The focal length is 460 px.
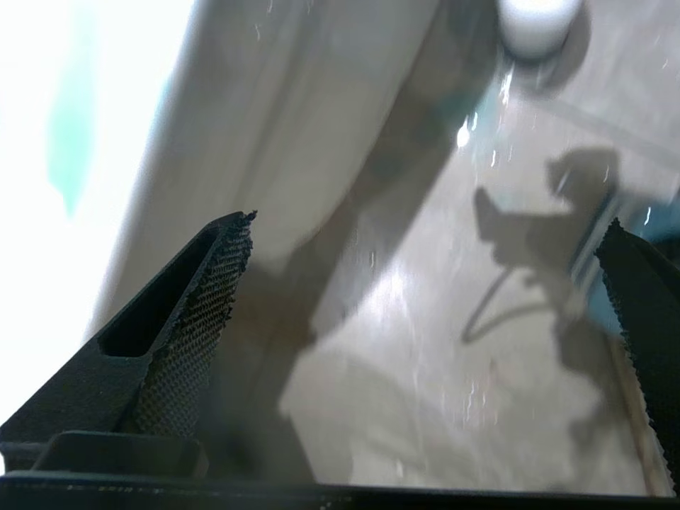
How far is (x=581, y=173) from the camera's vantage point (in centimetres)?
45.9

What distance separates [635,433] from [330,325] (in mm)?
362

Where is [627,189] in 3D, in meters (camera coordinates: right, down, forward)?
(0.298, -0.068, 0.446)

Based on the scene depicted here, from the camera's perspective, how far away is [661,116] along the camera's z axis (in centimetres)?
42.5

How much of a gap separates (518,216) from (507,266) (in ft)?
0.186

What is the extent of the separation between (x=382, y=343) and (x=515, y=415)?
0.173m

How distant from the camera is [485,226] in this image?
0.495 m

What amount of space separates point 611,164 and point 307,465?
499 mm

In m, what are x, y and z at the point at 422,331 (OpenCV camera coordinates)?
(0.096, 0.089, 0.526)

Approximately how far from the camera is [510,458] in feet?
1.677

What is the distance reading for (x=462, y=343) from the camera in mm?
514

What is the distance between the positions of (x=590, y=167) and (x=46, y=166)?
0.484 metres

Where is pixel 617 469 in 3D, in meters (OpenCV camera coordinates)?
(0.309, 0.241, 0.478)

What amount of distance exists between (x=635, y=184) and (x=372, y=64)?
0.299m

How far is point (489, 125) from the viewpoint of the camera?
18.95 inches

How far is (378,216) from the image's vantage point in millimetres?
525

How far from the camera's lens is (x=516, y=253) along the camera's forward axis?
48.8cm

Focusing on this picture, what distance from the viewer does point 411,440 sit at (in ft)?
1.756
